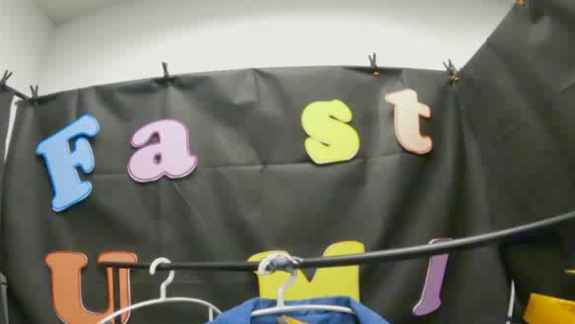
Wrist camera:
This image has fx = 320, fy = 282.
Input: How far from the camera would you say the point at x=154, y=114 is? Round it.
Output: around 93 cm
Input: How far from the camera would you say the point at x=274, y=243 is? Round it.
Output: around 81 cm
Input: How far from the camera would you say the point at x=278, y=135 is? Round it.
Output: around 95 cm
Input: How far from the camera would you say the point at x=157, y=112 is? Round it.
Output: around 93 cm
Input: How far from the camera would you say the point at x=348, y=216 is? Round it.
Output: around 89 cm
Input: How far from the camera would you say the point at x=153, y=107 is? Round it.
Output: around 94 cm
